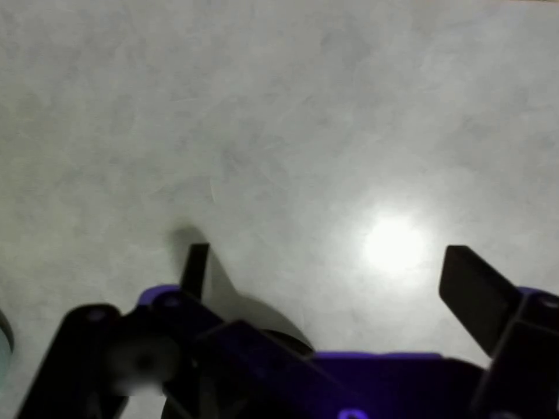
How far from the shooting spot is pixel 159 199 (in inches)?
19.21

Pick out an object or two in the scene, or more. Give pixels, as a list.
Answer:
- kettle [288, 341]

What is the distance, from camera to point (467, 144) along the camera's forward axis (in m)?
0.42

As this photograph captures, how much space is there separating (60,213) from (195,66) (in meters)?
0.26

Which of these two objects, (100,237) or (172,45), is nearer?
(172,45)

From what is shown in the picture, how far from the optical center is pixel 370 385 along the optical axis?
0.09 meters

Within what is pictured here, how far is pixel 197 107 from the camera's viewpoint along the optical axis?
44.5 cm

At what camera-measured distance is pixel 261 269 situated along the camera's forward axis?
49.9 cm

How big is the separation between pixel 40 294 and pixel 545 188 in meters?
0.61

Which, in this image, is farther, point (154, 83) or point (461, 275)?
point (154, 83)

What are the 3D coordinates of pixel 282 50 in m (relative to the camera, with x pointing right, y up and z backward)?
(0.002, 0.154, -0.414)

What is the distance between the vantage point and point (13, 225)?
0.53 meters

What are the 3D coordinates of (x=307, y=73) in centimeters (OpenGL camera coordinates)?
(2.7, 13.2, -41.8)

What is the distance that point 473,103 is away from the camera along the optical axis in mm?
407

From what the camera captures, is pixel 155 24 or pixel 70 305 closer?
pixel 155 24

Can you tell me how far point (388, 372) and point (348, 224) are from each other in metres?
0.38

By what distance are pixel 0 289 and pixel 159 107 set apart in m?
0.36

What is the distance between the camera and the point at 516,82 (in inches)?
15.60
